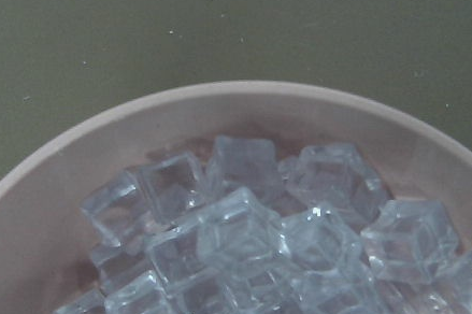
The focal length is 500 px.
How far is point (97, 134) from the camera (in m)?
0.141
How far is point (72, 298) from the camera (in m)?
0.202
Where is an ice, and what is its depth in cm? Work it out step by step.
Position in the image: (413, 239)
Endpoints: (363, 241), (458, 241)
Apparent size = 458 - 363 = 95 px
True size ≈ 3.1 cm
Depth = focal length × true size / apparent size = 500 × 3.1 / 95 = 16.3 cm
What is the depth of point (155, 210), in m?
0.180
